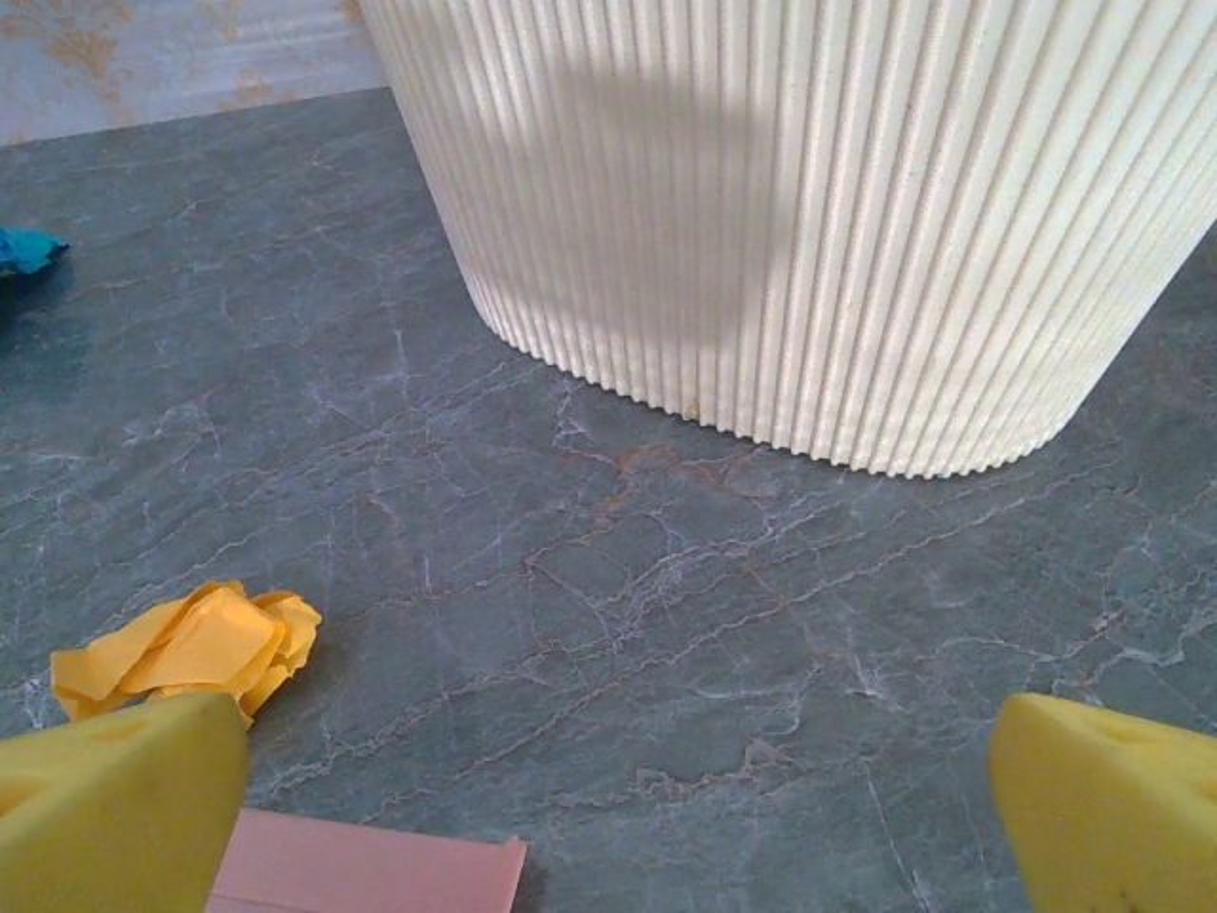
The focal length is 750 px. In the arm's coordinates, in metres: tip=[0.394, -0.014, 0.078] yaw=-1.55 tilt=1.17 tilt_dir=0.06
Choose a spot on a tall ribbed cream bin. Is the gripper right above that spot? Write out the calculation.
Tall ribbed cream bin: at (864, 236)
Going straight down, the gripper lands at: (651, 852)
Offset right in the picture ≈ 0.048 m
Offset up in the picture ≈ 0.087 m
Picture right, in the arm's axes = (cos(yaw), sin(yaw)) = (cos(-1.55), sin(-1.55)) = (0.021, -1.000)
Picture up, in the arm's axes = (-sin(yaw), cos(yaw)) = (1.000, 0.021)
Move = offset right * picture right + offset up * picture up = 0.048 * (0.021, -1.000) + 0.087 * (1.000, 0.021) = (0.088, -0.046) m
Goal = tip + move = (0.394, -0.014) + (0.088, -0.046) = (0.482, -0.060) m
Length of the move = sqrt(0.088^2 + (-0.046)^2) = 0.099 m
Lined up (within 0.02 m)? 0.099 >= 0.02, so no
